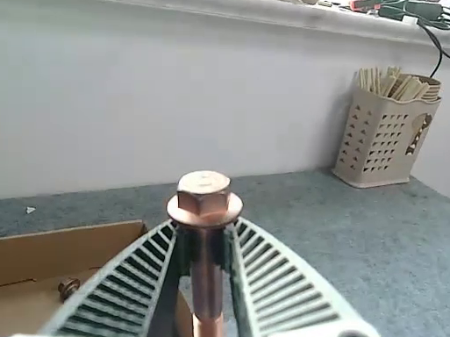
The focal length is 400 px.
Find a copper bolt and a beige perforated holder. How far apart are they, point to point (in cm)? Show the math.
Copper bolt: pixel (203, 205), depth ≈ 10.5 cm
Beige perforated holder: pixel (385, 133), depth ≈ 62.0 cm
Gap across the image ≈ 27.1 cm
Depth gap = 62.0 - 10.5 = 51.5 cm
Total distance = sqrt(gap across the image^2 + depth gap^2) = sqrt(27.1^2 + 51.5^2) = 58.2 cm
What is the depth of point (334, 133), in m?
0.685
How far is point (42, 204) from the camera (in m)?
0.474
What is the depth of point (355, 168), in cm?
65.2
